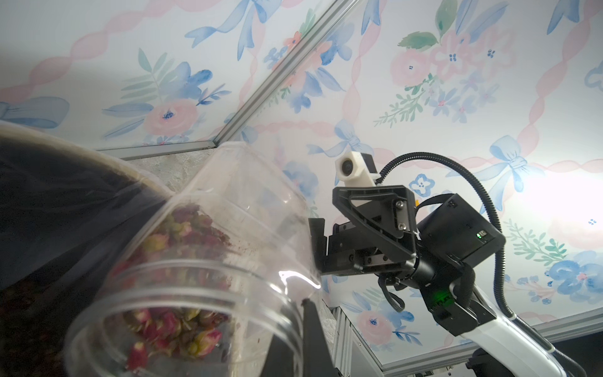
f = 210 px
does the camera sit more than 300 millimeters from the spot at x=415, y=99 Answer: yes
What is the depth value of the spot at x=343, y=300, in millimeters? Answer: 785 millimeters
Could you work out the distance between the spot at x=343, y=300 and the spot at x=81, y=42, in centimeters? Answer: 88 centimeters
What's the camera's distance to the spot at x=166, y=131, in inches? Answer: 21 inches
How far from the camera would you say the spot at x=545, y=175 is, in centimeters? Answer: 51 centimeters
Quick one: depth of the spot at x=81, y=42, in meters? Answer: 0.26 meters
